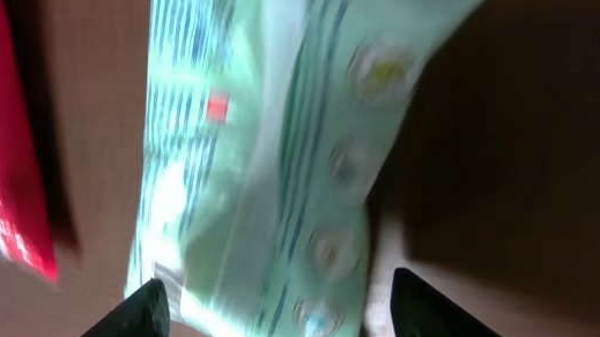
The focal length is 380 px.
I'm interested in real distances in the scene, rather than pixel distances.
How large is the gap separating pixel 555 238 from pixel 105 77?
0.144 metres

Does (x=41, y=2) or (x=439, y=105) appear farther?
(x=41, y=2)

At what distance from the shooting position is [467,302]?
4.22 inches

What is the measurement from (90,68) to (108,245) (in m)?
0.068

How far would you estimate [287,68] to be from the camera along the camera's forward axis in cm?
8.7

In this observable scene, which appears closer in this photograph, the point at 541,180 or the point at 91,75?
the point at 541,180

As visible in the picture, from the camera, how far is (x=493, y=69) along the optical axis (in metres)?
0.094

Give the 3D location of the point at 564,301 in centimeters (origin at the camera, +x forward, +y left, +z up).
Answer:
(10.0, -6.7, -3.4)

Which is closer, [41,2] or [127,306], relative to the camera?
[127,306]

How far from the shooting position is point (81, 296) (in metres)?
0.153

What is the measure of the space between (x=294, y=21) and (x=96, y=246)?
0.120m

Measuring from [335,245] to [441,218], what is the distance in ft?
0.099

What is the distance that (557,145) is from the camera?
3.69 inches

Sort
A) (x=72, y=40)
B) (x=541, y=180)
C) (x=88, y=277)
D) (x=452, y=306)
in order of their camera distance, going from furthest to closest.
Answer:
(x=88, y=277)
(x=72, y=40)
(x=541, y=180)
(x=452, y=306)

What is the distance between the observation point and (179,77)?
0.315 ft

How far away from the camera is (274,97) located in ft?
0.294

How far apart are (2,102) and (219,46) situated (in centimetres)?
9.1

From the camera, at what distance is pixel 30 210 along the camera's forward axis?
0.440ft

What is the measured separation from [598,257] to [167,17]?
122 millimetres

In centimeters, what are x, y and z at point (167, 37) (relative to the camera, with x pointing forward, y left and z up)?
(9.5, 3.5, 3.4)

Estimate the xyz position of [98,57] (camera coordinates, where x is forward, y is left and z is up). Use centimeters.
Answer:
(12.7, 7.1, 3.9)

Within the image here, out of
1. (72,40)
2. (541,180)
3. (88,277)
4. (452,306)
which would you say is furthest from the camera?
(88,277)

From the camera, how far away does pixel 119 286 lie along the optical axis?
0.476 feet
